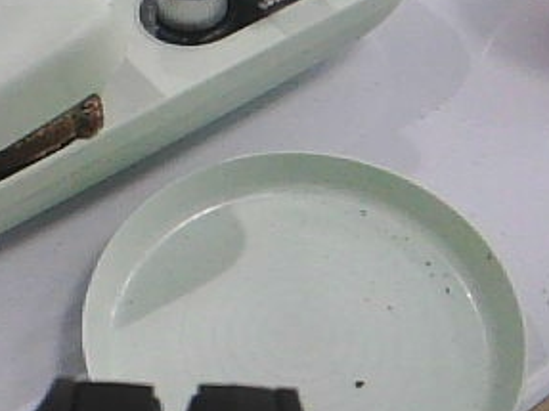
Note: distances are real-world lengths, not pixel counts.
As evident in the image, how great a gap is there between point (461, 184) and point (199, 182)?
0.131 m

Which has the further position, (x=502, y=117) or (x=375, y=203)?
(x=502, y=117)

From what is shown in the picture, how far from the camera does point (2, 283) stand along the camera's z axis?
16.74 inches

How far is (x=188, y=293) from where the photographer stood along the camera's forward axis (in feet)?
1.380

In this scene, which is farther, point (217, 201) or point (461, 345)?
point (217, 201)

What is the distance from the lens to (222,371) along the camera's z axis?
1.305 ft

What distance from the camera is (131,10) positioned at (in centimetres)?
46.1

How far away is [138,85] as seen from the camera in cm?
42.8

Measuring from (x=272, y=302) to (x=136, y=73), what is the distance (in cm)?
12.3

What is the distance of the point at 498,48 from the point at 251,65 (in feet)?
0.529

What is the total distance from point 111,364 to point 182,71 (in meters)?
0.139

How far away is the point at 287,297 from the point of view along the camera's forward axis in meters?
0.422

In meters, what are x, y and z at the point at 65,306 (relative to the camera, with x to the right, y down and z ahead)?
(-0.095, 0.046, 0.419)

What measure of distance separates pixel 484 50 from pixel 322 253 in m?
0.174

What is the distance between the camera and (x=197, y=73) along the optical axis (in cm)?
43.6

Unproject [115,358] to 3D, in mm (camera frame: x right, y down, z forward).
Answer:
(-68, 66, 397)

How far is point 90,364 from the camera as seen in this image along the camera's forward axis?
37.8 cm

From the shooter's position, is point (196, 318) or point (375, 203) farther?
point (375, 203)

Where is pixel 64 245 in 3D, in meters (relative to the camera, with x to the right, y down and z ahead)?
(-0.100, 0.019, 0.440)

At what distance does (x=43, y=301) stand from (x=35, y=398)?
4.9cm

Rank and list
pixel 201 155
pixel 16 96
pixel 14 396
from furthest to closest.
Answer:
pixel 201 155 > pixel 14 396 > pixel 16 96

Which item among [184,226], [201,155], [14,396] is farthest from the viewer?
[201,155]

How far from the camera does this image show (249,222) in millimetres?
447
